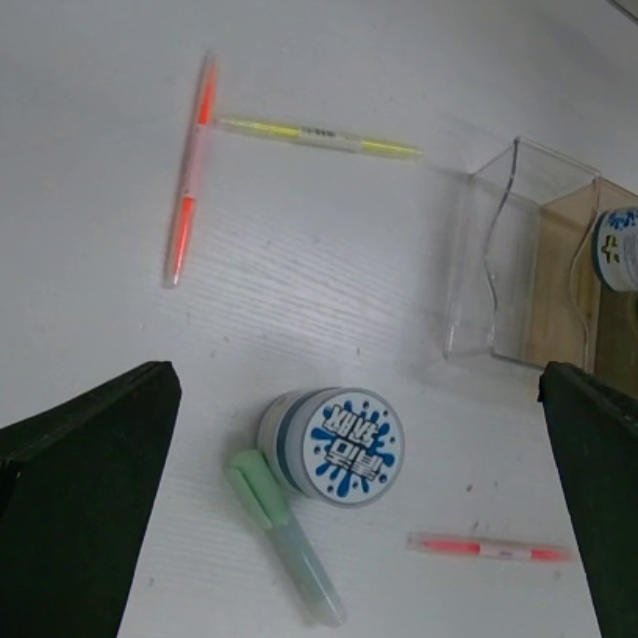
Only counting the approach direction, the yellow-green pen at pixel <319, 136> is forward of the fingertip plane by 0.274 m.
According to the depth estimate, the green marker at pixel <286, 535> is 0.367 m from the camera.
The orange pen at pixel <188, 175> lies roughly 0.267 m from the fingertips.
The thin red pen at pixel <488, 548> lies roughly 0.344 m from the fingertips.
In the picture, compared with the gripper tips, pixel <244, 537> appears lower.
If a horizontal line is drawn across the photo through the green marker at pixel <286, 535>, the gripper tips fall above it.
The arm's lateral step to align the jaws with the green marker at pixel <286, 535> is 0.052 m to the left.
